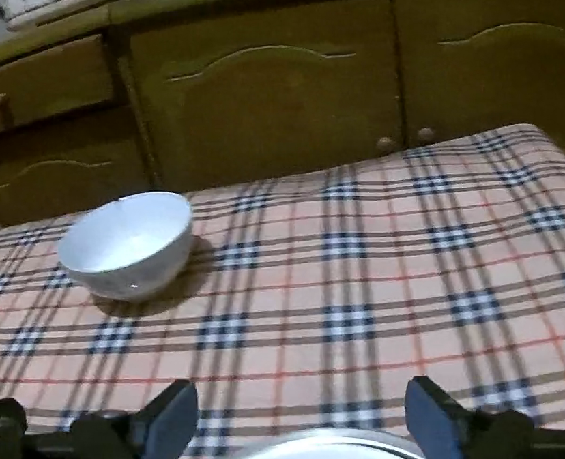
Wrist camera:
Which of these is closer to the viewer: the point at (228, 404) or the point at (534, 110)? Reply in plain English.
Should be the point at (228, 404).
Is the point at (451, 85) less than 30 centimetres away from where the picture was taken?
No
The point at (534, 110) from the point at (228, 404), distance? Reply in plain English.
It's about 60.1 centimetres.
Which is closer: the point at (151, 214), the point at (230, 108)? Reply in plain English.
the point at (151, 214)
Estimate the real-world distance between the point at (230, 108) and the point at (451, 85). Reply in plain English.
Approximately 31.9 centimetres.
